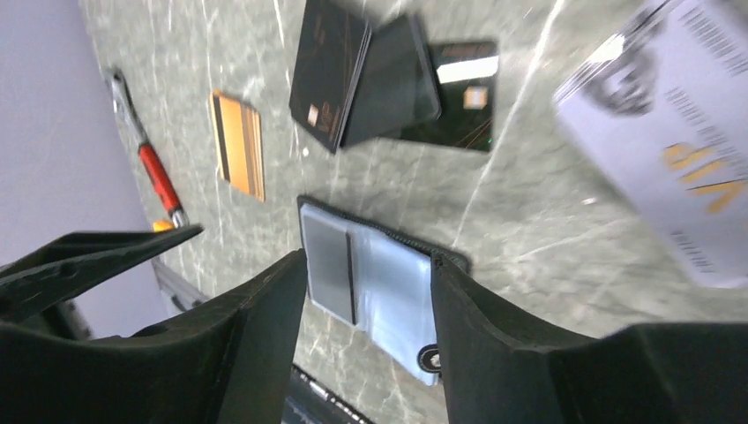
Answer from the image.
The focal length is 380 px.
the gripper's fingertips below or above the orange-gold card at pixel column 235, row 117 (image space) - below
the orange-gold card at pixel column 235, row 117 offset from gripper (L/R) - left by 12 cm
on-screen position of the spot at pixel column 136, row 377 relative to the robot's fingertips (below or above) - below
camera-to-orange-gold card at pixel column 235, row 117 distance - 34 cm
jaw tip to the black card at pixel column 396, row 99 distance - 11 cm
